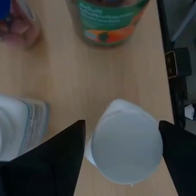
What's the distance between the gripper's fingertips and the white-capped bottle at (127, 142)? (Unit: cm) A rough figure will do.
2

